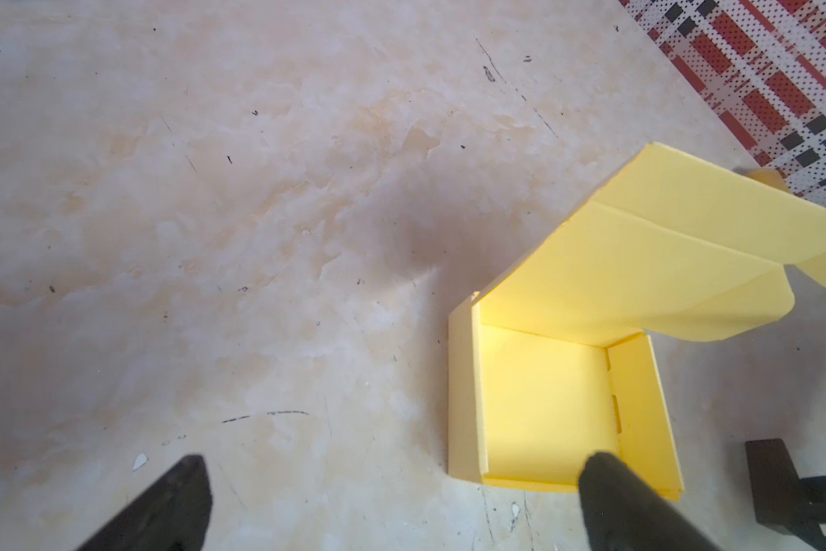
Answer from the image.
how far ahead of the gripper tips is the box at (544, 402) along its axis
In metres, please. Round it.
About 0.16 metres along the axis.
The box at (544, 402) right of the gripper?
Yep.
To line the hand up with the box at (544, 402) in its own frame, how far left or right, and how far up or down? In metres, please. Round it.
Move the gripper 0.11 metres right and 0.15 metres down.
